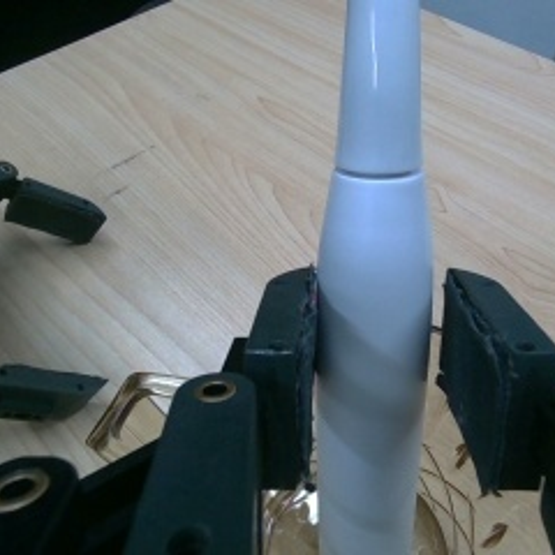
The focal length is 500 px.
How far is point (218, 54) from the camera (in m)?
0.38
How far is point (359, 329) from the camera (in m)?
0.09
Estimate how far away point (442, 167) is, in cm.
30.2
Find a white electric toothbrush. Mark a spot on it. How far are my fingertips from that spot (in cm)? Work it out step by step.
Where the fingertips would meet: at (376, 306), depth ≈ 11.2 cm
White electric toothbrush: at (375, 243), depth ≈ 8.5 cm
Forward = object depth − fingertip depth = 8.5 − 11.2 = -2.7 cm
Right of the fingertips ≈ -0.2 cm
Down from the fingertips ≈ -1.2 cm
Straight-line distance = √(forward² + right² + down²) = √((-2.7)² + (-0.2)² + (-1.2)²) = 3.0 cm
